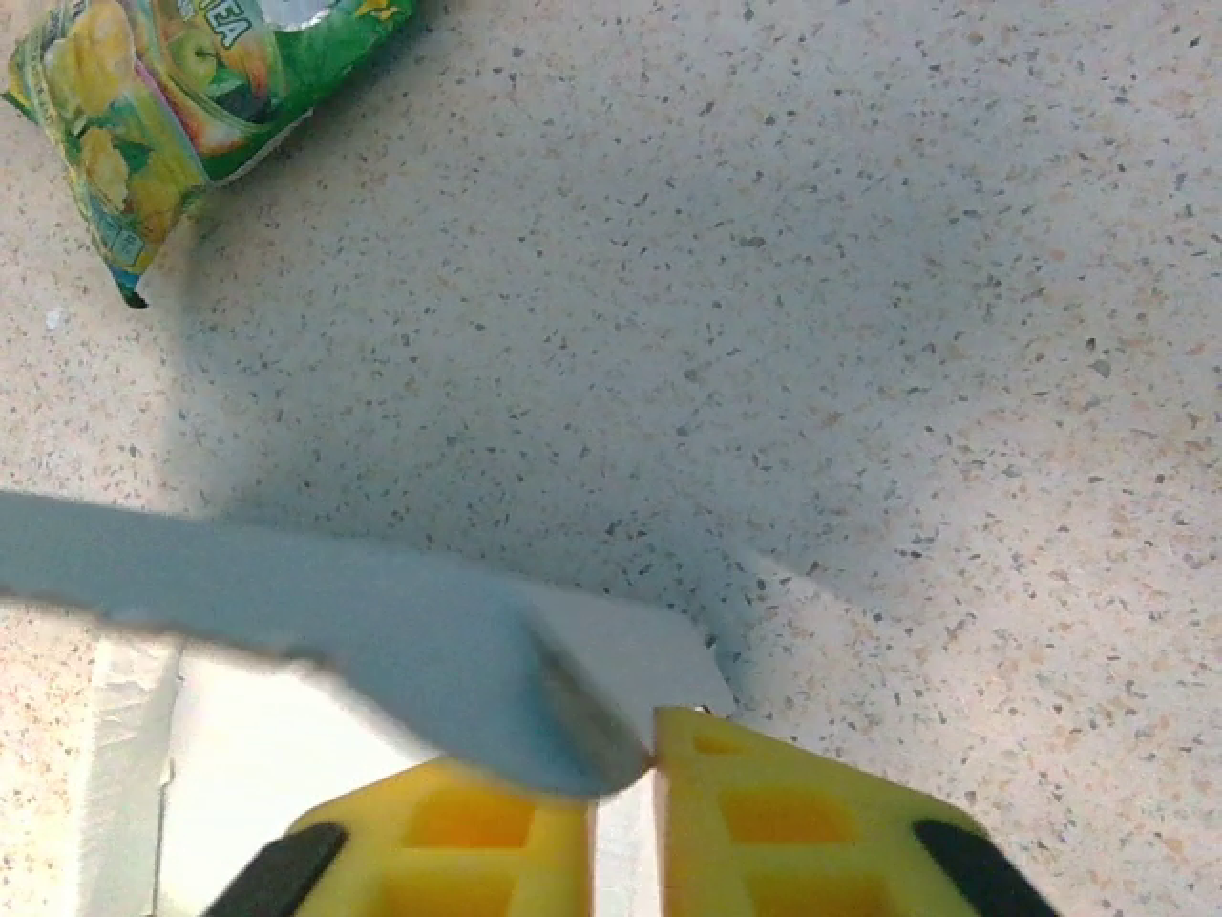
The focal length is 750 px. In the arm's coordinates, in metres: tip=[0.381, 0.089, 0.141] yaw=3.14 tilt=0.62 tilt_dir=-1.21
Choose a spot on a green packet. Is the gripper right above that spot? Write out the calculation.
Green packet: pixel (159, 96)
Spot straight below the gripper: (735, 633)
Offset right in the picture ≈ -0.180 m
Offset up in the picture ≈ 0.176 m
Picture right, in the arm's axes = (cos(yaw), sin(yaw)) = (cos(3.14), sin(3.14)) = (-1.000, 0.002)
Picture up, in the arm's axes = (-sin(yaw), cos(yaw)) = (-0.002, -1.000)
Move = offset right * picture right + offset up * picture up = -0.180 * (-1.000, 0.002) + 0.176 * (-0.002, -1.000) = (0.180, -0.176) m
Goal = tip + move = (0.381, 0.089) + (0.180, -0.176) = (0.561, -0.087) m
Length of the move = sqrt(0.180^2 + (-0.176)^2) = 0.252 m
Lined up (within 0.02 m)? 0.252 >= 0.02, so no
